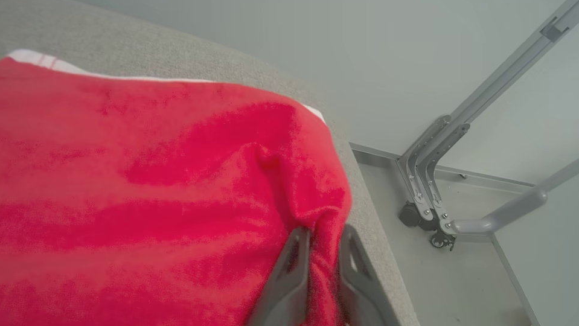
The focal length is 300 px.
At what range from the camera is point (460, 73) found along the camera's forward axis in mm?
632

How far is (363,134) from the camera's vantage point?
733mm

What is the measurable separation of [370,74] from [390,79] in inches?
1.98

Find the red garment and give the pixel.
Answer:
(111, 218)

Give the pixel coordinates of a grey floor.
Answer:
[474, 302]

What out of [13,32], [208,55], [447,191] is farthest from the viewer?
[447,191]

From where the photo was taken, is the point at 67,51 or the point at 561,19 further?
the point at 561,19

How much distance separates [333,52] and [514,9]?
1.097 ft

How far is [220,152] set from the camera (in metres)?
0.14

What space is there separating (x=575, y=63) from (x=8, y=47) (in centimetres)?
85.1

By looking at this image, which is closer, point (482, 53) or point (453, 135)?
point (482, 53)

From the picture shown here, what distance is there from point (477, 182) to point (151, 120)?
1.00 meters

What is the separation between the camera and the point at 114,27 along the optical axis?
0.21 meters

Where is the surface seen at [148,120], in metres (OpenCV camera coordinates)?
(-0.062, -0.018, 0.142)

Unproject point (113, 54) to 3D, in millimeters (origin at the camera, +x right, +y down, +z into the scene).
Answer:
(-99, -61, 186)

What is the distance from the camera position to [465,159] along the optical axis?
30.95 inches

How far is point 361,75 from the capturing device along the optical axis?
62.1cm

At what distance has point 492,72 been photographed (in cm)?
62.7

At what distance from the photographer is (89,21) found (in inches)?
7.87
